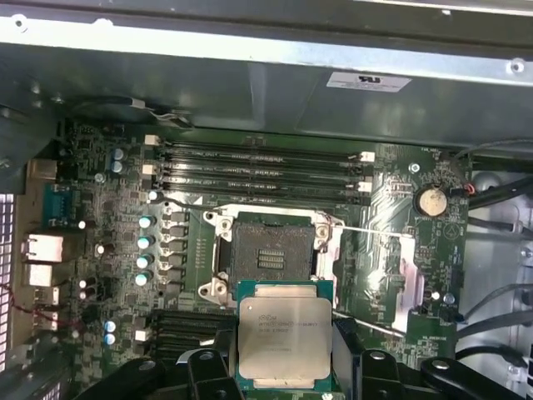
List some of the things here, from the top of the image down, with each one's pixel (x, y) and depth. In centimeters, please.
cylindrical capacitor: [117, 154]; 23.3 cm
cylindrical capacitor: [117, 167]; 23.3 cm
green computer motherboard: [141, 192]; 24.0 cm
black cable: [490, 197]; 25.0 cm
cylindrical capacitor: [145, 222]; 23.3 cm
cylindrical capacitor: [84, 224]; 23.0 cm
black cable: [500, 226]; 25.7 cm
cylindrical capacitor: [145, 242]; 23.3 cm
cylindrical capacitor: [102, 248]; 23.0 cm
cylindrical capacitor: [142, 262]; 23.4 cm
cylindrical capacitor: [142, 278]; 23.4 cm
cylindrical capacitor: [88, 282]; 23.4 cm
black cable: [500, 292]; 25.9 cm
cylindrical capacitor: [87, 293]; 23.5 cm
black cable: [514, 318]; 19.0 cm
cylindrical capacitor: [110, 327]; 23.5 cm
cylindrical capacitor: [109, 339]; 23.6 cm
metal CPU socket: [285, 342]; 15.1 cm
black cable: [510, 354]; 25.4 cm

